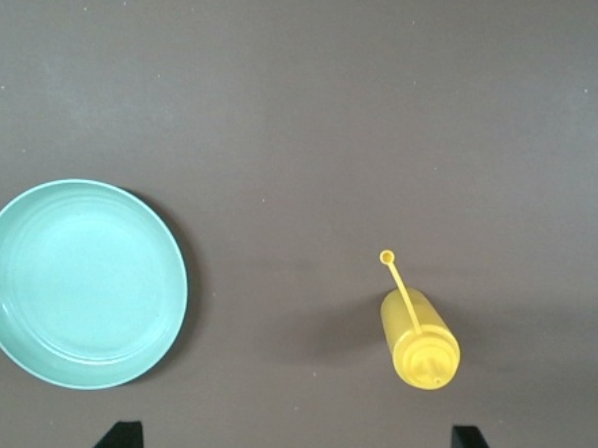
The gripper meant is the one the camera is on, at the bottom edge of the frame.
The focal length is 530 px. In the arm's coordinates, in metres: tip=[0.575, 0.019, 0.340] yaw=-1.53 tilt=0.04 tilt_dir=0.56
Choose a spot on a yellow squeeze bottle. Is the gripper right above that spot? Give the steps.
Yellow squeeze bottle: at (424, 348)
Going straight down, the gripper lands at: (329, 279)
Error right in the picture ≈ 0.069 m
Error up in the picture ≈ -0.028 m
Picture right, in the arm's axes = (cos(yaw), sin(yaw)) = (cos(-1.53), sin(-1.53)) = (0.041, -0.999)
Picture up, in the arm's axes = (-sin(yaw), cos(yaw)) = (0.999, 0.041)
Move = error right × picture right + error up × picture up = 0.069 × (0.041, -0.999) + (-0.028) × (0.999, 0.041) = (-0.025, -0.070) m
Target = tip + move = (0.575, 0.019) + (-0.025, -0.070) = (0.550, -0.051) m
Length of the move = √((-0.025)² + (-0.070)²) = 0.074 m
Lined up (within 0.02 m)? 0.074 ≥ 0.02, so no
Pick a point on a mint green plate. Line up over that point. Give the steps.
Mint green plate: at (81, 280)
Going straight down, the gripper lands at: (329, 279)
Error right in the picture ≈ -0.239 m
Error up in the picture ≈ 0.000 m
Picture right, in the arm's axes = (cos(yaw), sin(yaw)) = (cos(-1.53), sin(-1.53)) = (0.041, -0.999)
Picture up, in the arm's axes = (-sin(yaw), cos(yaw)) = (0.999, 0.041)
Move = error right × picture right + error up × picture up = -0.239 × (0.041, -0.999) + 0.000 × (0.999, 0.041) = (-0.010, 0.239) m
Target = tip + move = (0.575, 0.019) + (-0.010, 0.239) = (0.565, 0.258) m
Length of the move = √((-0.010)² + 0.239²) = 0.239 m
Lined up to begin with (within 0.02 m)? 0.239 ≥ 0.02, so no
